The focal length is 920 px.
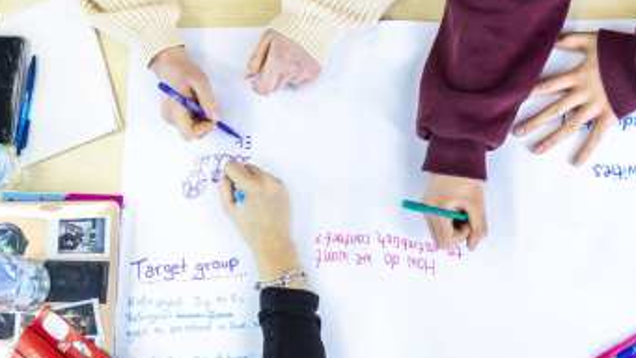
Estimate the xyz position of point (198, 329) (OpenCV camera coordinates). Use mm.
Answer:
(-130, 164, 995)

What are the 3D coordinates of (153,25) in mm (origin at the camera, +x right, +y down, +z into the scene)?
(-184, -172, 1030)

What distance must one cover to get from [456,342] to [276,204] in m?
0.24

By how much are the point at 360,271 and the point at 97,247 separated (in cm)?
29

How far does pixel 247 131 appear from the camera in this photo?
104 cm

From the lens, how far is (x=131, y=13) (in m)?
1.03

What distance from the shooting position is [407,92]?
102cm

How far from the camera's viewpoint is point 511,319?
3.13 feet

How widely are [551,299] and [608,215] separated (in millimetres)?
108

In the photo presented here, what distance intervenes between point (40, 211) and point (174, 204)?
0.50ft

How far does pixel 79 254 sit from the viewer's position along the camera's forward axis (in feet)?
3.35

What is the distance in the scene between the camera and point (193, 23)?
107cm

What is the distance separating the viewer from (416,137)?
1016mm

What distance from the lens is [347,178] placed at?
1.01 meters

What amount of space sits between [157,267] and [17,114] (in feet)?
0.81

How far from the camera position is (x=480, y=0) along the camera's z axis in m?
0.95

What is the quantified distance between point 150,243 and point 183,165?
3.8 inches

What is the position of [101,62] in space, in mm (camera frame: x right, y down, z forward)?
(-252, -135, 1071)
